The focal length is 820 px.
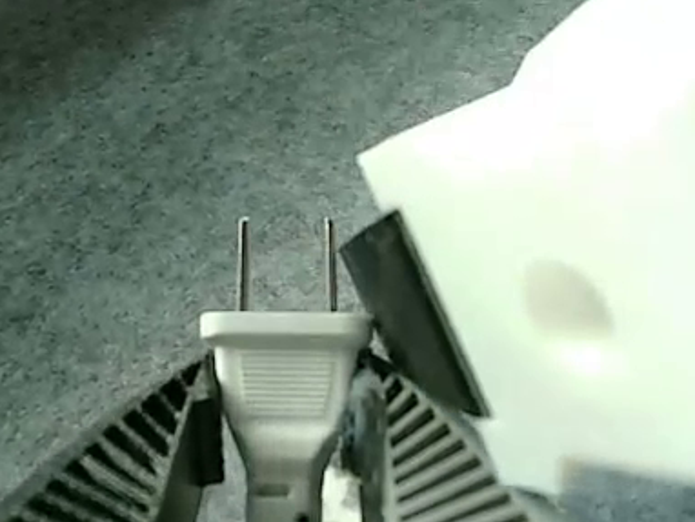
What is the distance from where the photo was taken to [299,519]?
117 mm

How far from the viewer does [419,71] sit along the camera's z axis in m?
0.309

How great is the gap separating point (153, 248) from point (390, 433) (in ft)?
0.562

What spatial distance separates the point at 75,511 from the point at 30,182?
0.232m

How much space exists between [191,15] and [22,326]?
6.97 inches

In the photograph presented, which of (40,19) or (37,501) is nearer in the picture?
(37,501)

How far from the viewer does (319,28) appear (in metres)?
0.340

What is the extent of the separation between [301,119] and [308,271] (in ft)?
0.251

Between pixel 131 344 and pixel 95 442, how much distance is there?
14.0 centimetres

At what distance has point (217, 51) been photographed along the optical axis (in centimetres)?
33.8

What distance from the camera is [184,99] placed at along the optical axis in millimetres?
318

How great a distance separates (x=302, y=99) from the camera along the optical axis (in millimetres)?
308

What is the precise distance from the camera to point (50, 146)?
0.310 m

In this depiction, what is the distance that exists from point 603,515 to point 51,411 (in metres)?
0.143

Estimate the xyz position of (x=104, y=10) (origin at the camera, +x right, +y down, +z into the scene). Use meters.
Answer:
(-0.114, -0.118, 0.377)

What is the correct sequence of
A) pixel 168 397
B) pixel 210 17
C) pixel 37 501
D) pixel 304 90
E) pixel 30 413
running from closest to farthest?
pixel 37 501, pixel 168 397, pixel 30 413, pixel 304 90, pixel 210 17

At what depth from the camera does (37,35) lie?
370mm

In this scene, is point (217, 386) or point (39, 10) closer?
point (217, 386)

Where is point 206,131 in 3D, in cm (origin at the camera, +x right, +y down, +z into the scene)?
(-5.2, -4.8, 30.2)

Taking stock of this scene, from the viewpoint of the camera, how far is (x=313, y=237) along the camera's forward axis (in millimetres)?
256

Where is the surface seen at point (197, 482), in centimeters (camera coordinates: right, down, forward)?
(-2.1, 3.1, 11.4)

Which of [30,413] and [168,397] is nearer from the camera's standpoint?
[168,397]

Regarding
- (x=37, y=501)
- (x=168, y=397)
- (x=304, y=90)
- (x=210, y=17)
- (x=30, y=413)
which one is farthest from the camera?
(x=210, y=17)
